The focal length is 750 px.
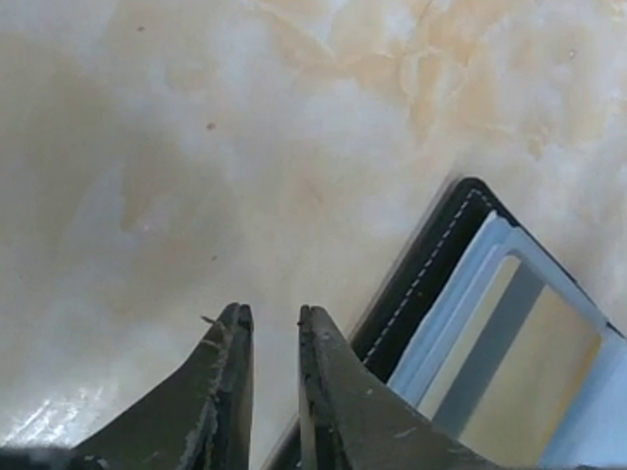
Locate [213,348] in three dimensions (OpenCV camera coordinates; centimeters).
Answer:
(-1.6, 1.8, 11.8)

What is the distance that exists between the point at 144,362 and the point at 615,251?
15.9cm

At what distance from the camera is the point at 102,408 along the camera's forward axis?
0.510 feet

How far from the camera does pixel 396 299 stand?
0.19m

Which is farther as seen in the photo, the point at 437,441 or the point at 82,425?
the point at 82,425

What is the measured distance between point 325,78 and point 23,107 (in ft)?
0.22

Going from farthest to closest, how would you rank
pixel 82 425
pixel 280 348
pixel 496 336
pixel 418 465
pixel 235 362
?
pixel 496 336, pixel 280 348, pixel 82 425, pixel 235 362, pixel 418 465

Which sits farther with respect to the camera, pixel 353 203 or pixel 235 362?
pixel 353 203

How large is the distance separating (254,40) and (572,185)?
0.376ft

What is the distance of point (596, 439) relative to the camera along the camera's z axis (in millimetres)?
234

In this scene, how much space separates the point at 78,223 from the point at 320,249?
0.06m

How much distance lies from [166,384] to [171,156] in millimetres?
65

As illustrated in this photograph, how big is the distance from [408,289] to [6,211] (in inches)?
3.87

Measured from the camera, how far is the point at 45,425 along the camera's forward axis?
149 mm

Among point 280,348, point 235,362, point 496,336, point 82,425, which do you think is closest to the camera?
point 235,362

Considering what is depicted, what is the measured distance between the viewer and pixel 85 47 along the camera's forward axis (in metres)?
0.14

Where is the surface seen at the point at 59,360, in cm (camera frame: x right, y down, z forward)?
(-5.1, 2.5, 14.8)

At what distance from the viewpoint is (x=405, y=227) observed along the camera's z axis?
7.55 inches

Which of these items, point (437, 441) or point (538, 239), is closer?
point (437, 441)

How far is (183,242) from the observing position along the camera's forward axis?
0.520ft

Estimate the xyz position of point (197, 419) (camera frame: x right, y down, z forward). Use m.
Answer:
(-0.014, 0.022, 0.088)

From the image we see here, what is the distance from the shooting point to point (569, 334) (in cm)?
21.9

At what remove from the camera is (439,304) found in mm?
191
